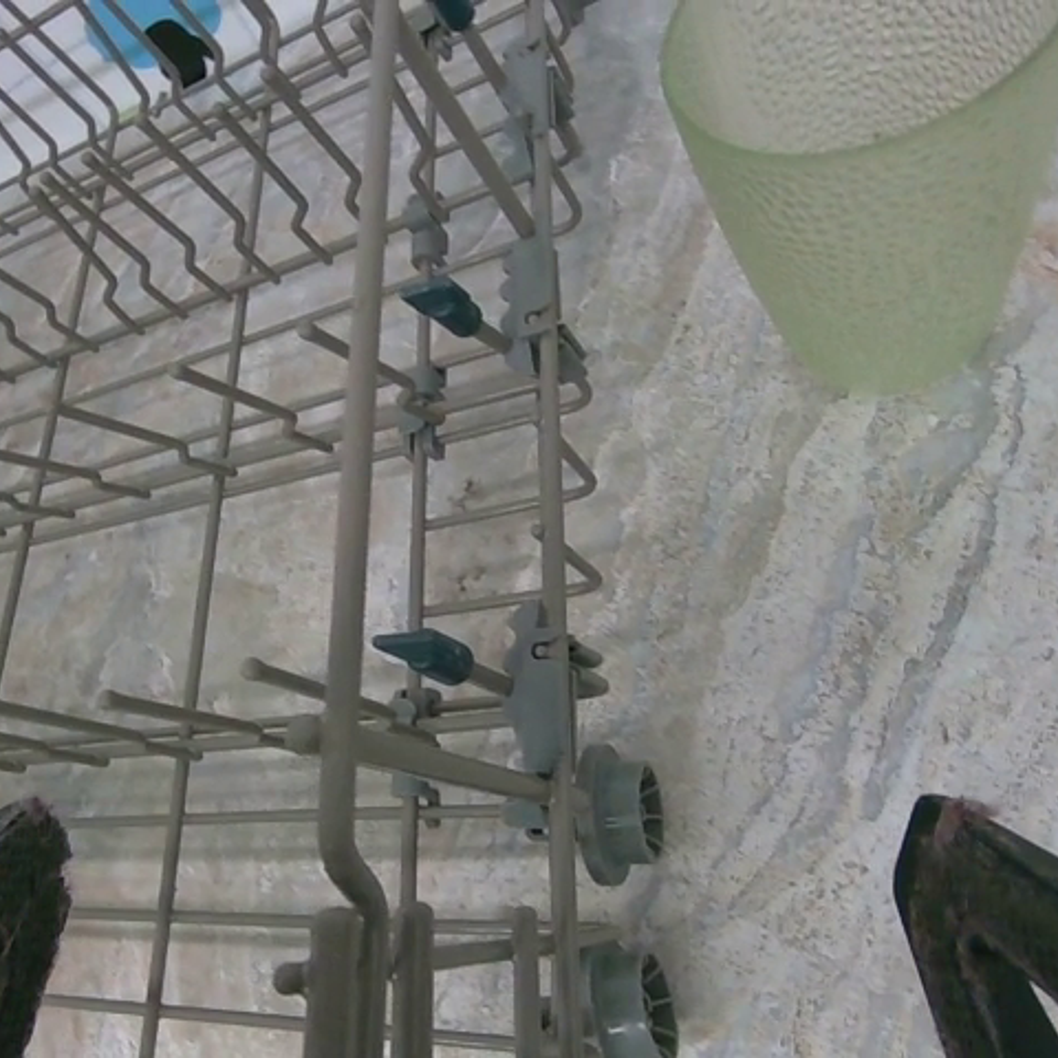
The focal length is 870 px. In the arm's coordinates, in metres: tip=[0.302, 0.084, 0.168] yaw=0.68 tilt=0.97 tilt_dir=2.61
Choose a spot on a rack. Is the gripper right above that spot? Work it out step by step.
Rack: pixel (210, 292)
Where the gripper would land: (756, 888)
Gap right in the image ~ -0.218 m
Gap up in the image ~ 0.269 m
Image right, in the arm's axes = (cos(yaw), sin(yaw)) = (cos(0.68), sin(0.68)) = (0.778, 0.629)
Image up, in the arm's axes = (-sin(yaw), cos(yaw)) = (-0.629, 0.778)
Move = gap right * image right + gap up * image up = -0.218 * (0.778, 0.629) + 0.269 * (-0.629, 0.778) = (-0.339, 0.072) m
New position = tip + move = (0.302, 0.084) + (-0.339, 0.072) = (-0.037, 0.156) m
Length of the move = sqrt((-0.339)**2 + 0.072**2) = 0.347 m
Lined up (within 0.02 m)? 0.347 >= 0.02, so no
